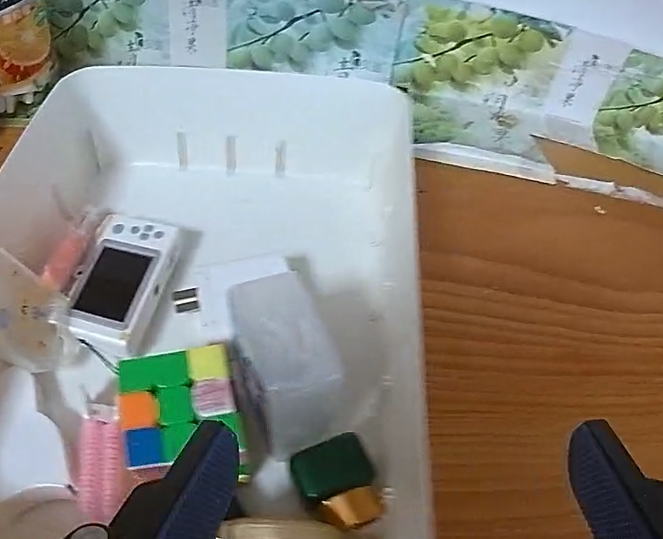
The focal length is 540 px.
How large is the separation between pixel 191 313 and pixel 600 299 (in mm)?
284

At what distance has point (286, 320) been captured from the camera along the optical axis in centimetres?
22.5

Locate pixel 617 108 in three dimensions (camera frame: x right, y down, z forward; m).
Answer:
(0.280, -0.165, 0.463)

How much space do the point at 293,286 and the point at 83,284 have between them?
0.15 m

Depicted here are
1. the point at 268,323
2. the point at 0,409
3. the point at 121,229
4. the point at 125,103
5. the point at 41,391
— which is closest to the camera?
the point at 268,323

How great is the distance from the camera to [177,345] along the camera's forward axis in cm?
30.8

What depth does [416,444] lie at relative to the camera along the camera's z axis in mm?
201

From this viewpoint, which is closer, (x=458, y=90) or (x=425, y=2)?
(x=425, y=2)

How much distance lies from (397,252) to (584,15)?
0.30 m

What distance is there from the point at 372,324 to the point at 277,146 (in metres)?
0.15

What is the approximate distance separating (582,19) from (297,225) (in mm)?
307

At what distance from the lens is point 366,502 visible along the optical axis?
229mm

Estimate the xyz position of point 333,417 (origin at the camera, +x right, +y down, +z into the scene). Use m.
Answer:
(0.000, 0.066, 0.235)

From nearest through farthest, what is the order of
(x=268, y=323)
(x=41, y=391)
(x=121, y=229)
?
1. (x=268, y=323)
2. (x=41, y=391)
3. (x=121, y=229)

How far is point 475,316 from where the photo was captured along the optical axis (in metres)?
0.34

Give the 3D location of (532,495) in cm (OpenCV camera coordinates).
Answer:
(11.1, 12.8, 26.8)

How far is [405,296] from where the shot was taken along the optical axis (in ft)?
0.82

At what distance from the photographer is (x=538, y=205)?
410 mm

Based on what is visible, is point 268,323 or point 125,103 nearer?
point 268,323

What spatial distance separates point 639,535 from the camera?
6.9 cm

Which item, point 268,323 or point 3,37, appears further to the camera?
point 3,37

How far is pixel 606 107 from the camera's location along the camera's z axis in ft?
1.52

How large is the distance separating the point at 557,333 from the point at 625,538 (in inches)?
11.00
